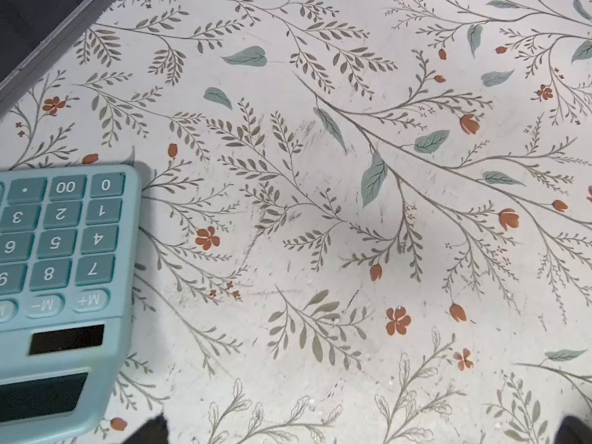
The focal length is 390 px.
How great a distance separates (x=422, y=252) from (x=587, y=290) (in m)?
0.115

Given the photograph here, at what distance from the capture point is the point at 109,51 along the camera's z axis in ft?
0.999

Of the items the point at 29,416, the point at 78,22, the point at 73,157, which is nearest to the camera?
the point at 29,416

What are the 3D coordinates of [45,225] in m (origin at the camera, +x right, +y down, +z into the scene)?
(-0.133, 0.001, 0.239)

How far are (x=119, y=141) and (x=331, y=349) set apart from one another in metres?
0.187

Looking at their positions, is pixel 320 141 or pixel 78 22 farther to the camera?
pixel 78 22

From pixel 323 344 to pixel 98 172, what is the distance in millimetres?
166

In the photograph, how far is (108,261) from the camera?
229 millimetres

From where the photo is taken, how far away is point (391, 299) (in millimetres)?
238

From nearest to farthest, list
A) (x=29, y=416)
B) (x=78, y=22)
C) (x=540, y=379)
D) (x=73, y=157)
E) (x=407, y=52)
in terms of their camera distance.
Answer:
(x=29, y=416)
(x=540, y=379)
(x=73, y=157)
(x=407, y=52)
(x=78, y=22)

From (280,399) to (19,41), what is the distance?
33.9 centimetres

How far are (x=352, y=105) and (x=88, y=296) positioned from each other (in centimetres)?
19.8

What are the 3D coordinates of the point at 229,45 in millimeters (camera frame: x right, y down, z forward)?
(-47, -124, 305)

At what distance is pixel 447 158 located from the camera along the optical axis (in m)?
0.268

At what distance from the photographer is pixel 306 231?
255 millimetres

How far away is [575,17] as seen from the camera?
308 millimetres

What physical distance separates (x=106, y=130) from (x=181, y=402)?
0.560ft

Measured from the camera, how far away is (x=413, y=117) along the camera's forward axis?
28.1cm

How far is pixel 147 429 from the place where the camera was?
9.5 cm

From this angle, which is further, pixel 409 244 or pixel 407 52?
pixel 407 52

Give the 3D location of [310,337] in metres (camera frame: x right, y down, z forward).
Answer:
(0.010, 0.064, 0.234)

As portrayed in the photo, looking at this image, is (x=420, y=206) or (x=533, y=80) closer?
(x=420, y=206)

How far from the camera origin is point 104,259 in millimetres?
230
